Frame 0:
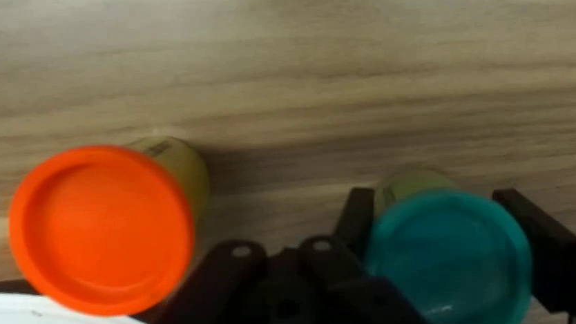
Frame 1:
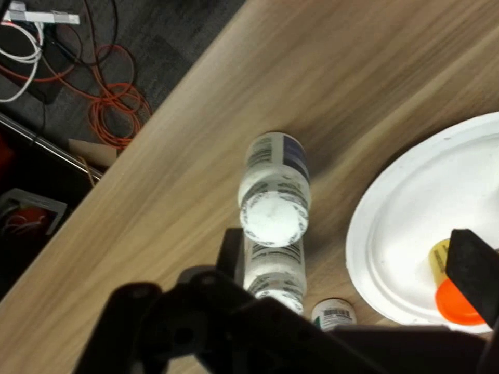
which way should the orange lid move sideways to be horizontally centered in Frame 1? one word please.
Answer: Left
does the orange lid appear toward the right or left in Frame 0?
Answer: Left
